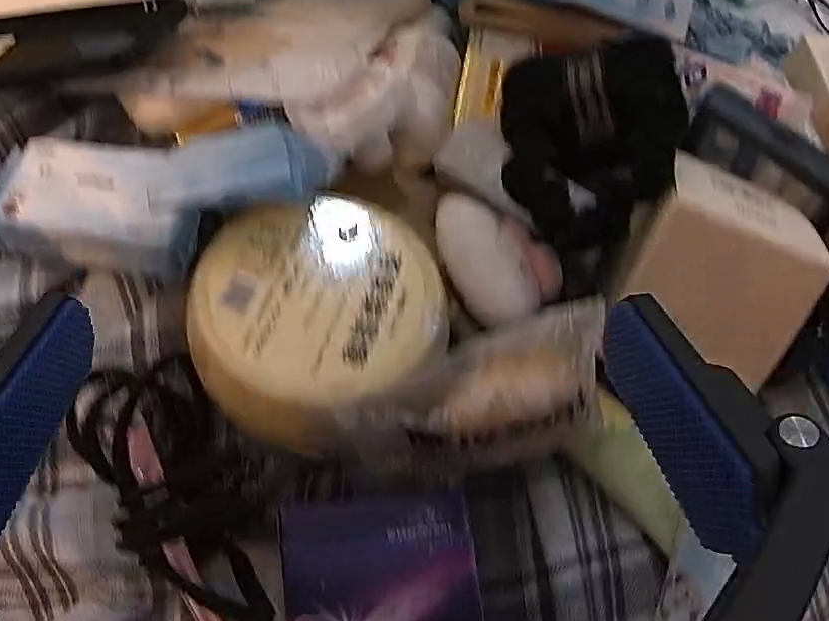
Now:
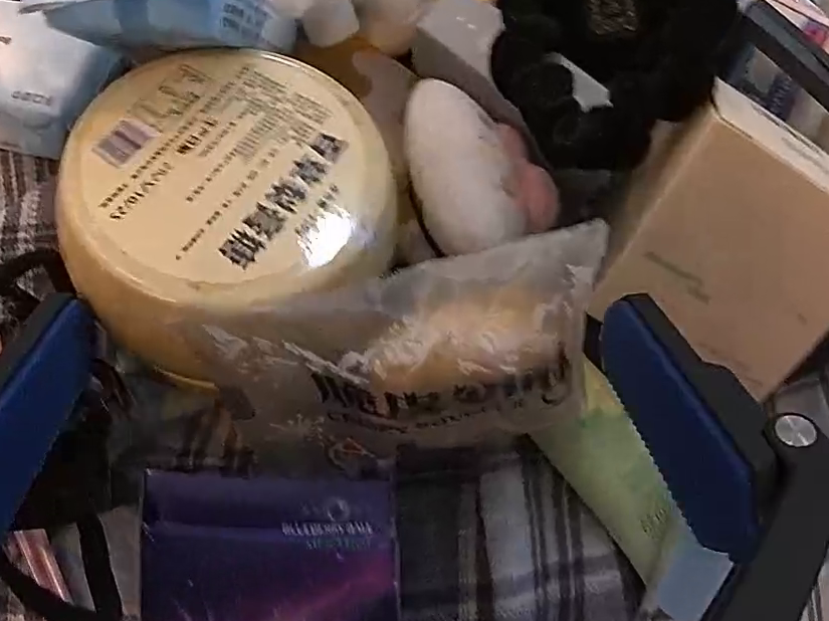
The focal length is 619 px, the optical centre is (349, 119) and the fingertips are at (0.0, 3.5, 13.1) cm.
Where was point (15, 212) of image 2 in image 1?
[138, 326]
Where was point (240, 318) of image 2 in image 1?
[354, 403]
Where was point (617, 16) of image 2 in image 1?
[597, 124]
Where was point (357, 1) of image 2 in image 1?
[392, 134]
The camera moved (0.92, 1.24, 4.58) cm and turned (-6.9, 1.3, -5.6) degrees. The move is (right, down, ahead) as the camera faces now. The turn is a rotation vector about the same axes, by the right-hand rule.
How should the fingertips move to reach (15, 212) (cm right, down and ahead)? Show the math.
In image 1: (138, 326)
Lens distortion: too large to triangulate
Depth ≈ 14.3 cm
Right of the camera ≈ -8.7 cm
Down from the camera ≈ 2.4 cm
Offset = (right, down, depth) − fingertips = (-8.7, 2.4, 14.3) − (0.0, 3.5, 13.1) = (-8.7, -1.1, 1.2) cm
Between the fingers? no
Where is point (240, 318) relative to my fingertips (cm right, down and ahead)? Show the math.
In image 1: (354, 403)
Lens distortion: large, but it mostly cancels out here
Without the rotation = (354, 403) rotated by (6.9, -1.3, 5.6) degrees = (317, 316)
Disparity in x = 317 − 240 = 77 px
Pixels from centre = 317 − 349 = -32 px
Depth = (focal length × move right − pixels from centre × move ahead) / disparity = (619 × 0.92 − (-32) × 4.58) / 77 = (569.48 − (-146.56)) / 77 = 716.04 / 77 = 9.3 cm
Right of the camera = (x − centre x) × depth / focal length = (240 − 349) × 9.3 / 619 = -1.6 cm
Down from the camera = (y − centre y) × depth / focal length = (318 − 119) × 9.3 / 619 = 3.0 cm
Offset = (right, down, depth) − fingertips = (-1.6, 3.0, 9.3) − (0.0, 3.5, 13.1) = (-1.6, -0.5, -3.8) cm
Between the fingers? maybe
